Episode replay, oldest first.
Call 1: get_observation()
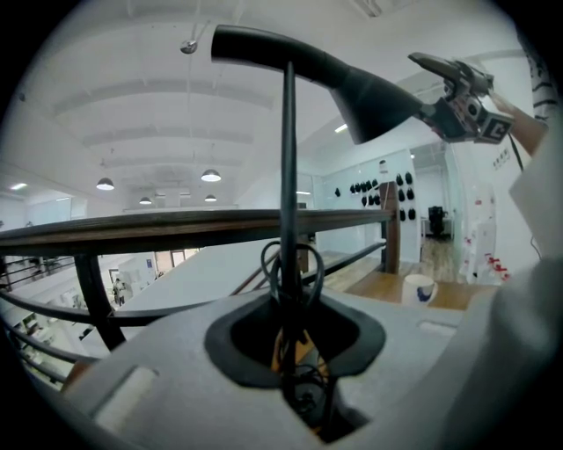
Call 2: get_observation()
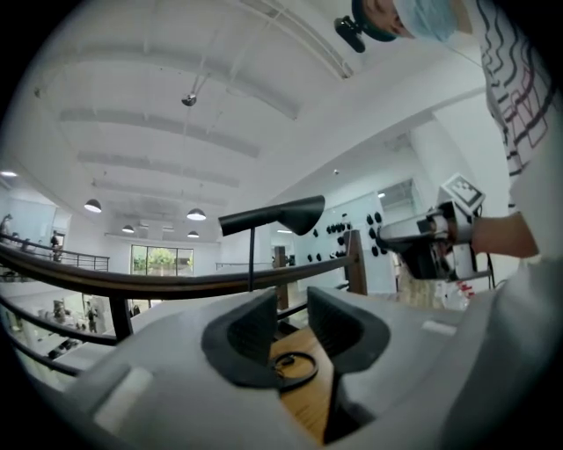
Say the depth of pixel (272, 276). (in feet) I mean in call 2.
Depth: 2.0 ft.
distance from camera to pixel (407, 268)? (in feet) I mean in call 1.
I'd say 7.2 ft.
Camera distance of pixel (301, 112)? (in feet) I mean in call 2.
Somewhere near 7.6 ft.
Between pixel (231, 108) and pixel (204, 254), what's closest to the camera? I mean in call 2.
Pixel (231, 108) is nearer.
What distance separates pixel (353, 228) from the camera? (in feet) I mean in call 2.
Around 12.0 ft.
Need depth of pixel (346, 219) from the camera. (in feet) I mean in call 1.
1.7 ft, roughly.
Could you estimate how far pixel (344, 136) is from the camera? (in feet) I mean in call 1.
Approximately 11.5 ft.
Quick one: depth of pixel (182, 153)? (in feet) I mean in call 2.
The camera is 9.5 ft from pixel (182, 153).
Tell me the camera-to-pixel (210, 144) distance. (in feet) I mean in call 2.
About 9.6 ft from the camera.
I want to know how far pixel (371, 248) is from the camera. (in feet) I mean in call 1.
About 2.9 ft from the camera.
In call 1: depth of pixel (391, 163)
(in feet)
Looks like 8.7 ft.
